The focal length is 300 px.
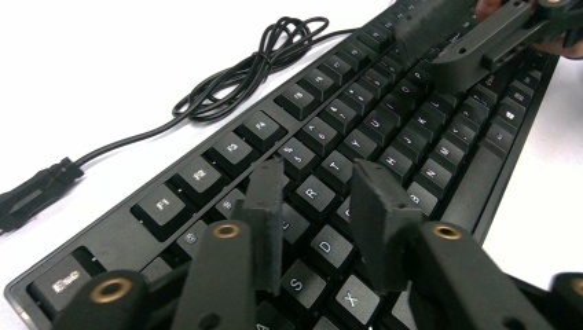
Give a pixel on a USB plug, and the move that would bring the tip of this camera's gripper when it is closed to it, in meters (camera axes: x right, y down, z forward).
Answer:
(33, 187), offset (-0.117, 0.002, 0.009)

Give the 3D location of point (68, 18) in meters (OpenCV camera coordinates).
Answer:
(-0.146, -0.096, 0.193)

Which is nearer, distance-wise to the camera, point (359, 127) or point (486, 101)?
point (359, 127)

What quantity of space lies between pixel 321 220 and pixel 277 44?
0.457 ft

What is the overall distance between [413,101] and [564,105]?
0.14 m

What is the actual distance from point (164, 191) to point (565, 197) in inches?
8.83

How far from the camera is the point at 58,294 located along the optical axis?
95mm

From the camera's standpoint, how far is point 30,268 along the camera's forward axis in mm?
99

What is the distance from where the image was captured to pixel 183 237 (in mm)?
111

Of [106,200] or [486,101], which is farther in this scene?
[486,101]

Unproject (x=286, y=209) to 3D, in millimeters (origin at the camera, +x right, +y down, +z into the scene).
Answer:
(-2, 19, 125)

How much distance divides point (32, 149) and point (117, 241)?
0.253 ft

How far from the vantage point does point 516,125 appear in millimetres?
180

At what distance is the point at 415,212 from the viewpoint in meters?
0.07

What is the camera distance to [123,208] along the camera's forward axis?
11.6cm

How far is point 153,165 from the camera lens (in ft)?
0.49

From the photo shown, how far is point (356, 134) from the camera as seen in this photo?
153 millimetres

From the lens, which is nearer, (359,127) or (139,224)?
(139,224)
